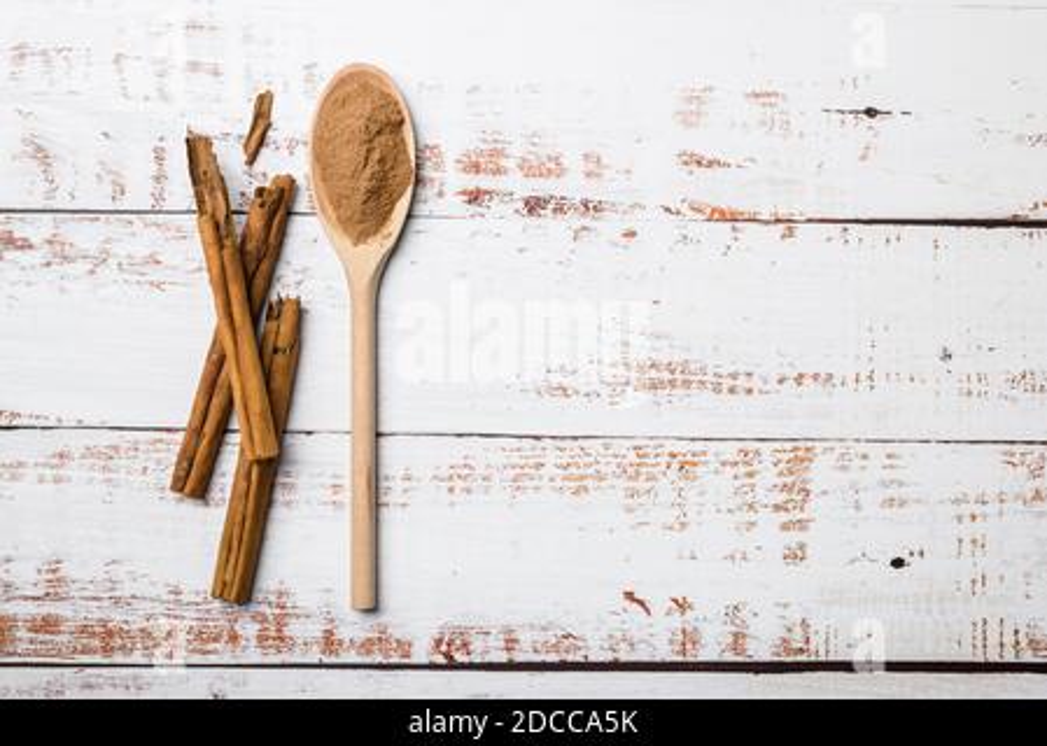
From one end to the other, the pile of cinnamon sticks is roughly 23.2 cm.
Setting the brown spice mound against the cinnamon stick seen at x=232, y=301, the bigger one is the cinnamon stick.
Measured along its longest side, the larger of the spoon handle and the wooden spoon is the wooden spoon.
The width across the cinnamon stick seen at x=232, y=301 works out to 1.5 cm.
